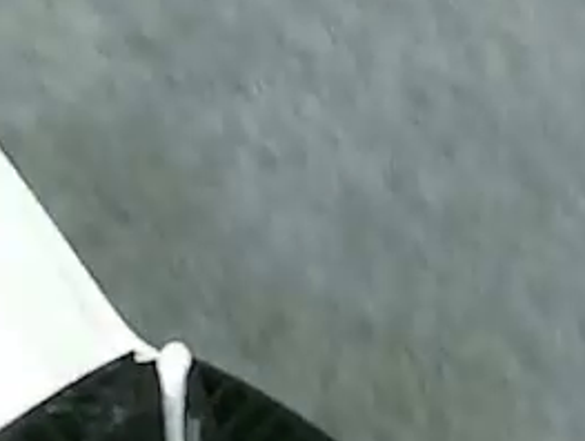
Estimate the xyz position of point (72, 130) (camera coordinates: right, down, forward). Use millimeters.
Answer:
(-65, -27, 294)

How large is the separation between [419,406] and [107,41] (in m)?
0.153

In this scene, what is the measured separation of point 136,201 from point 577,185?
173 millimetres

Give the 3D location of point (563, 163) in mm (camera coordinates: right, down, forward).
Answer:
(100, -21, 381)

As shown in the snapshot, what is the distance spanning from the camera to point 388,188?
0.342m

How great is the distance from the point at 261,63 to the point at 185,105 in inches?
1.25

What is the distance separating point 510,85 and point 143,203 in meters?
0.152

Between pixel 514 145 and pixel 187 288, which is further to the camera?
pixel 514 145

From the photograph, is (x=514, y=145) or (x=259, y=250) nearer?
(x=259, y=250)

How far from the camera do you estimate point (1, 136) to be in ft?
0.931

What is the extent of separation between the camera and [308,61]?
1.105 ft

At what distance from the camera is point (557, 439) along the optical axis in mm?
357

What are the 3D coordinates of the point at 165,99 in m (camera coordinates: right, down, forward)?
(-0.039, -0.038, 0.310)

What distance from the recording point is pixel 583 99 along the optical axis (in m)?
0.392

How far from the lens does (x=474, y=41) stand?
1.224 feet

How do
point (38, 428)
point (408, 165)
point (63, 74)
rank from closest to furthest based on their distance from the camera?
point (38, 428), point (63, 74), point (408, 165)

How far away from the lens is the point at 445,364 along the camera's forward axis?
1.119ft

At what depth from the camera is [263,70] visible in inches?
12.93

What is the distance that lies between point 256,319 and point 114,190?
5.9 cm

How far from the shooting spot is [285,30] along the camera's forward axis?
1.100ft

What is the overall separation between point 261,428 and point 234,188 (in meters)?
0.203

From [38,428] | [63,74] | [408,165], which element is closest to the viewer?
[38,428]
